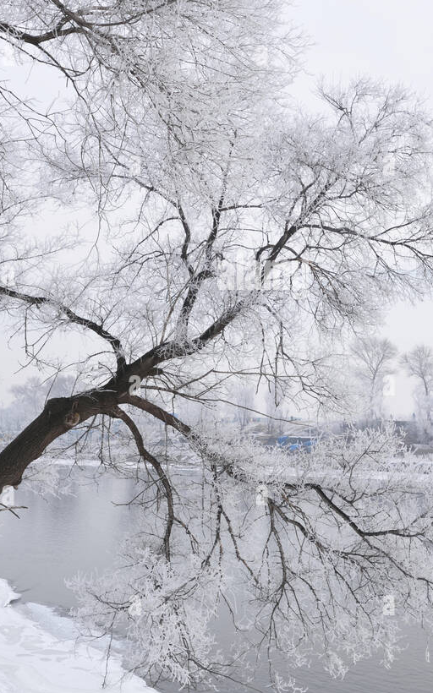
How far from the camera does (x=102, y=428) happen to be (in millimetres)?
7792

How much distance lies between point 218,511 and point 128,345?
5.96ft

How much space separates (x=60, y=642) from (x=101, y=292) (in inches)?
351

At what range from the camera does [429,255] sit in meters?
7.67

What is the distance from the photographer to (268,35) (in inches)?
184

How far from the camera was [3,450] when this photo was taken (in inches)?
261

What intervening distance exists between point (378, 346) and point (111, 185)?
5.50 meters

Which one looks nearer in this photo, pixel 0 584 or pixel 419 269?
pixel 419 269

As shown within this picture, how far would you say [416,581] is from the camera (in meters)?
6.99

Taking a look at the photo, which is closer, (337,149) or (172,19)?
(172,19)

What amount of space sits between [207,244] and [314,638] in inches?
160

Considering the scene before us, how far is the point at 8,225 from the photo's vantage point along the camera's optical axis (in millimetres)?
6946

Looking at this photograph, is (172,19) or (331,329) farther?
(331,329)

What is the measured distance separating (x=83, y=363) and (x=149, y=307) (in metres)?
0.81

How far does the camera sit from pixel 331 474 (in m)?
7.50

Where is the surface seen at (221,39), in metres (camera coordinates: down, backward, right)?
(-1.72, -4.32, 0.03)

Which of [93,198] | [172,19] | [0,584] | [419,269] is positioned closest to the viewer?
[172,19]

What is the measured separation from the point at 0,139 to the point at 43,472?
12.9 ft

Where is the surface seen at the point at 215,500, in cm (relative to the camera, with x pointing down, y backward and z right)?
(145, -744, -1)

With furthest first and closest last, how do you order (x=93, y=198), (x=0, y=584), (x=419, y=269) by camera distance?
(x=0, y=584) > (x=419, y=269) > (x=93, y=198)

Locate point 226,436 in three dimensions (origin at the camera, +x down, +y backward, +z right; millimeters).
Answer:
(854, -7492, 96)

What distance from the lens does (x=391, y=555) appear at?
7.08 m

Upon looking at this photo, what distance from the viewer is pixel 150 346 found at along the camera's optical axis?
7.30m
